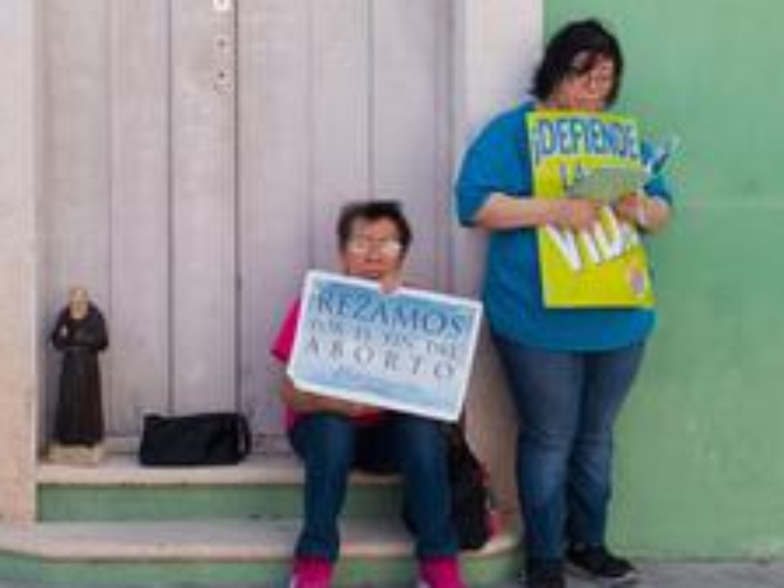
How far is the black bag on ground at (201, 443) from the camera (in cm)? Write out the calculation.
Edge pixels: (139, 442), (252, 438)
Real span ≈ 29.8 cm
Apparent span = √((252 − 139)² + (442 − 438)²) = 113 px
Focal length ≈ 2650 px
Depth = focal length × real span / apparent span = 2650 × 29.8 / 113 = 698.8 cm
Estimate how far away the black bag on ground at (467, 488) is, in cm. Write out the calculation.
Edge pixels: (456, 425), (479, 551)
Real span ≈ 32.6 cm
Apparent span = √((479 − 456)² + (551 − 425)²) = 128 px
Depth = focal length × real span / apparent span = 2650 × 32.6 / 128 = 674.9 cm
